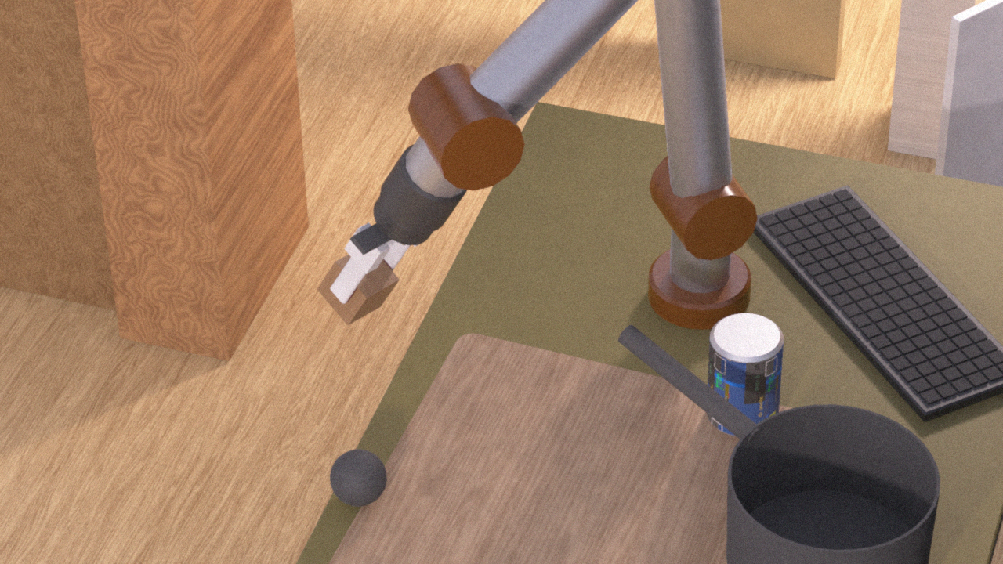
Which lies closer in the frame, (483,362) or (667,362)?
(667,362)

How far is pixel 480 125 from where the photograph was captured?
263.8 cm

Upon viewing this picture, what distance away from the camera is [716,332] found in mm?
2864

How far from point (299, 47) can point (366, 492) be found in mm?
1949

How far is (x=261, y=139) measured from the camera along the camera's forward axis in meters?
4.015

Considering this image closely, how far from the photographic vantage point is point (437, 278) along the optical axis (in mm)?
4204

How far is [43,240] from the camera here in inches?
161.69

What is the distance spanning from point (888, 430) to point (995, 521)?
0.501ft

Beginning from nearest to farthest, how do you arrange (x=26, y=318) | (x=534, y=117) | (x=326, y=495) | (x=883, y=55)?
(x=534, y=117) < (x=326, y=495) < (x=26, y=318) < (x=883, y=55)

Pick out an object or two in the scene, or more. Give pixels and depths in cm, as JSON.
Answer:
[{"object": "can", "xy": [746, 365], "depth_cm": 283.8}, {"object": "keyboard", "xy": [885, 301], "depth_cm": 303.9}]

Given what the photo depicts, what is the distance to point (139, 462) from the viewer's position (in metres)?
3.915

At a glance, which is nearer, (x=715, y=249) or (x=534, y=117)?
(x=715, y=249)

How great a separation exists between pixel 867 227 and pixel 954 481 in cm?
38.5

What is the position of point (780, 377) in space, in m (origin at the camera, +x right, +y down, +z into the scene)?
(0.282, 0.097, 2.885)

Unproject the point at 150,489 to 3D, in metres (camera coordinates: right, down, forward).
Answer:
(-0.477, 0.282, 3.874)

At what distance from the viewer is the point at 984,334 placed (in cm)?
299.7

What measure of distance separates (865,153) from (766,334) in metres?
1.605

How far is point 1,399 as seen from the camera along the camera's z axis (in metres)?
4.016
